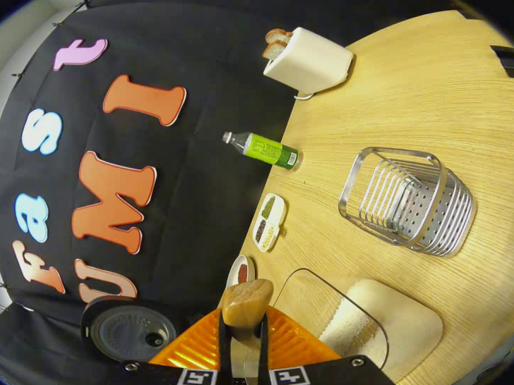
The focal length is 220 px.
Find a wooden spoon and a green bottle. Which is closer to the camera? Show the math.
Wooden spoon: pixel (246, 304), depth ≈ 10.5 cm
Green bottle: pixel (263, 149), depth ≈ 52.0 cm
Depths: 10.5 < 52.0
Closer to the camera: wooden spoon
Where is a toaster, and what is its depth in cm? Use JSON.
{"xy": [308, 60], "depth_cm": 34.4}
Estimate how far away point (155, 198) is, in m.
0.77
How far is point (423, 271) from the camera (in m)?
0.17
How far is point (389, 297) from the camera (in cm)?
18.8
